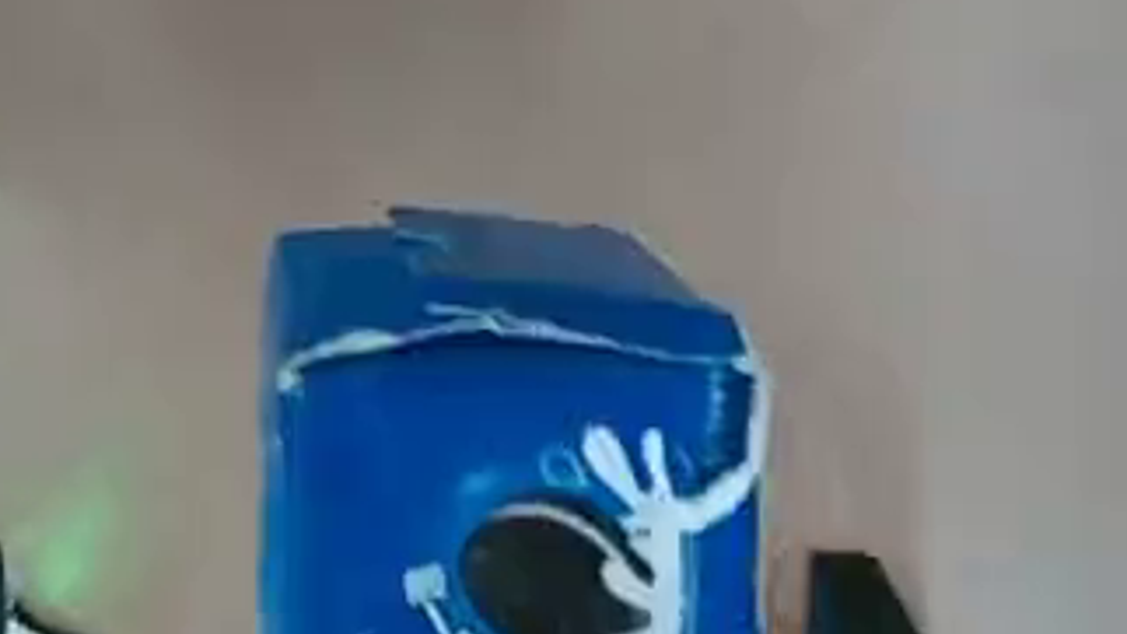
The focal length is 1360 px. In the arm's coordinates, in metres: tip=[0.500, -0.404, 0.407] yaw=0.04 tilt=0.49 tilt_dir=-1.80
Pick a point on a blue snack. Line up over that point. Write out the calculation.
Blue snack: at (509, 583)
Spot straight below the gripper: (413, 568)
Error right in the image ~ 0.011 m
Error up in the image ~ 0.005 m
Image right, in the arm's axes = (cos(yaw), sin(yaw)) = (cos(0.04), sin(0.04)) = (0.999, 0.040)
Image up, in the arm's axes = (-sin(yaw), cos(yaw)) = (-0.040, 0.999)
Move = error right * image right + error up * image up = 0.011 * (0.999, 0.040) + 0.005 * (-0.040, 0.999) = (0.011, 0.005) m
Target = tip + move = (0.500, -0.404) + (0.011, 0.005) = (0.511, -0.399) m
Distance to move = sqrt(0.011**2 + 0.005**2) = 0.012 m
Lined up before moving (within 0.02 m)? 0.012 < 0.02, so yes
